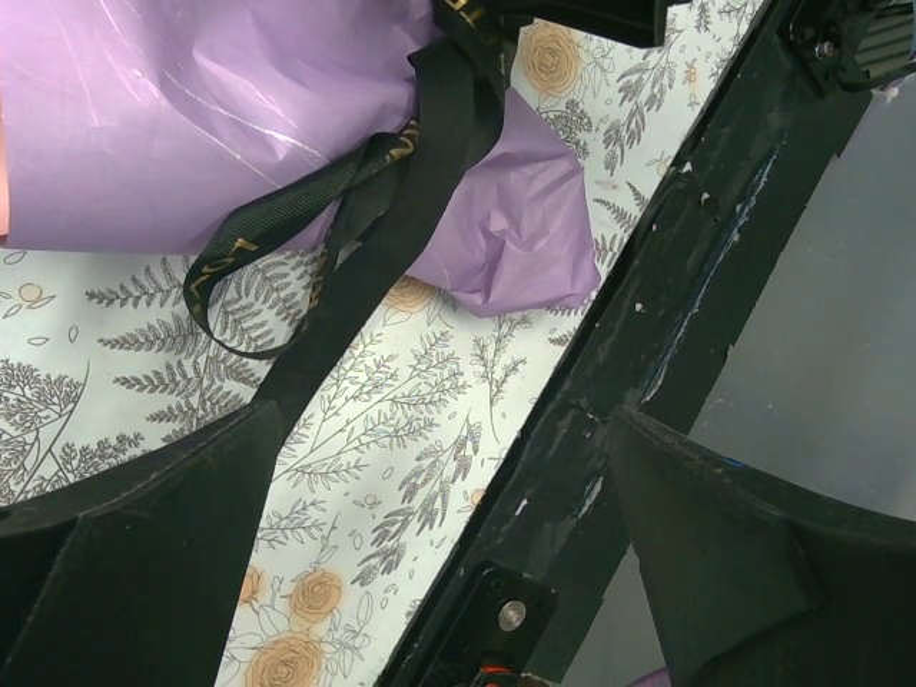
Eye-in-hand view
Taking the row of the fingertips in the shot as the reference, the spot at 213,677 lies below it.
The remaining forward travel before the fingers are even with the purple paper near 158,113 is 5.3 cm.
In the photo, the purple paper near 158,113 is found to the left of the gripper.
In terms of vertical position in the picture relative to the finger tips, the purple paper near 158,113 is further up.
